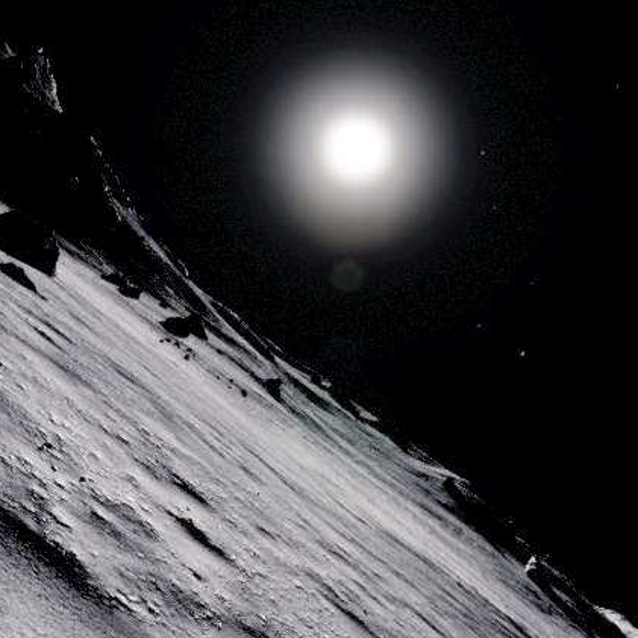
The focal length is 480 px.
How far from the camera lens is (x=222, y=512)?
17.5 ft

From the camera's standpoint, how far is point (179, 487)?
5.04 m

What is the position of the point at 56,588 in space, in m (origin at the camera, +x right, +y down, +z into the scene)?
(-1.15, 1.19, 2.22)

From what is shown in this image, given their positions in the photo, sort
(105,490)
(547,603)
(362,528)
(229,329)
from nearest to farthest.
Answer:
1. (105,490)
2. (362,528)
3. (547,603)
4. (229,329)

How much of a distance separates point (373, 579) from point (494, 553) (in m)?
65.0

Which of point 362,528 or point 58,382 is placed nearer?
point 58,382

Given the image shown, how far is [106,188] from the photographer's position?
64991 millimetres

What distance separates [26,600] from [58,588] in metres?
0.22

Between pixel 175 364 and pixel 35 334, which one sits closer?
pixel 35 334

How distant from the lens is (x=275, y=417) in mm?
27464

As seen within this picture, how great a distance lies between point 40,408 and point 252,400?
23.4 metres

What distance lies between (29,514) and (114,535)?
614 millimetres

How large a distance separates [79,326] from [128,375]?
190 cm

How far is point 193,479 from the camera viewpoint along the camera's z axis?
225 inches

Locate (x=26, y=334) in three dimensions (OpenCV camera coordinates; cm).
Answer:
(-356, 19, 615)

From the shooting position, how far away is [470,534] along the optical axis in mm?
65613

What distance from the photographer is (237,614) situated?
3.33 metres

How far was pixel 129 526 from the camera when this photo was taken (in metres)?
3.34

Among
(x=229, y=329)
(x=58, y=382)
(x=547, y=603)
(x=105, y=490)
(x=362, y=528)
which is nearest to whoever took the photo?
(x=105, y=490)

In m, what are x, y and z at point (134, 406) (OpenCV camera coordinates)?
(-2.55, 1.22, 6.92)

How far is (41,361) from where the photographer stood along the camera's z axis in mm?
5489

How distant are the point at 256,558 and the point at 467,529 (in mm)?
72044

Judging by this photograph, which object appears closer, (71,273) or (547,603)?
(71,273)
